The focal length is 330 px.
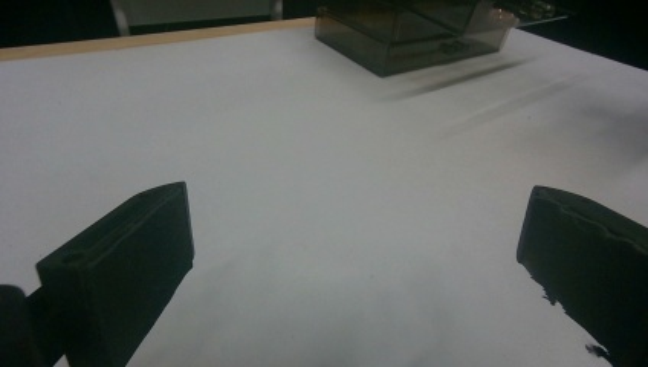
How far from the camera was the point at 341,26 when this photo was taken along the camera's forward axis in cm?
38.5

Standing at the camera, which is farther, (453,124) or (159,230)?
(453,124)

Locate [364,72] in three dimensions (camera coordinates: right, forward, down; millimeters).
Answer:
(45, 367, -123)

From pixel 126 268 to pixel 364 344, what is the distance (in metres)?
0.114

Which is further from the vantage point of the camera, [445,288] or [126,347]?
[445,288]

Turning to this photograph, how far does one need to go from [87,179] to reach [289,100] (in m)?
0.169

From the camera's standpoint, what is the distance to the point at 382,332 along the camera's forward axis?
150 millimetres

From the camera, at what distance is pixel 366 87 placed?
1.114 feet

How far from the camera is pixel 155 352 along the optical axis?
5.30 inches

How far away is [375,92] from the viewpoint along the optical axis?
1.093 feet

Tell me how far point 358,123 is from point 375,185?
8.1 centimetres

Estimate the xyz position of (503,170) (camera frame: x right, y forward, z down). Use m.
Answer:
(0.138, 0.254, -0.010)

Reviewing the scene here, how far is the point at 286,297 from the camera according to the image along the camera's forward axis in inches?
6.26

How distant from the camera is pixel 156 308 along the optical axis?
0.239 ft

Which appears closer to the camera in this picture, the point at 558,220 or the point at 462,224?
the point at 558,220

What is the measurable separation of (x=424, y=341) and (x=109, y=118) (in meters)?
0.266

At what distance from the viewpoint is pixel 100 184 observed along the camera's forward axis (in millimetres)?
202
